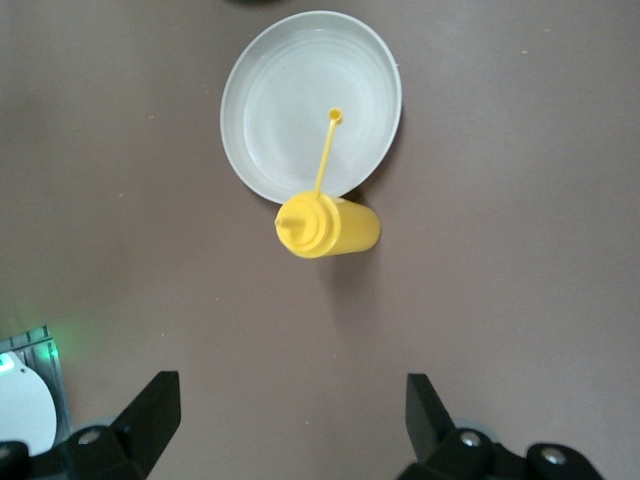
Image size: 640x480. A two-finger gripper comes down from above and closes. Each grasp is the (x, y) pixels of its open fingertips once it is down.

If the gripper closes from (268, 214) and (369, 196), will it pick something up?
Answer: Yes

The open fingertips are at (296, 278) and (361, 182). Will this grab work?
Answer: Yes

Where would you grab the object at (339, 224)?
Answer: [[316, 270], [323, 178]]

